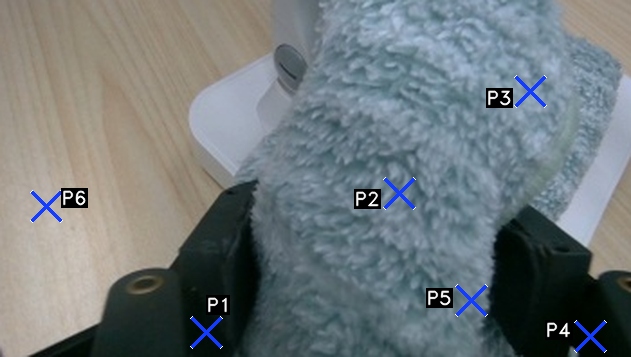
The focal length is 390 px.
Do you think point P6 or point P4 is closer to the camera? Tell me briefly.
It's point P4.
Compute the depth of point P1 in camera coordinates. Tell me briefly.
2.5 in or so.
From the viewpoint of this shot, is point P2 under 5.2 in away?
Yes.
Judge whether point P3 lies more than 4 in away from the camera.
No.
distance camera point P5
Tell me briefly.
It's roughly 2.2 in from the lens.
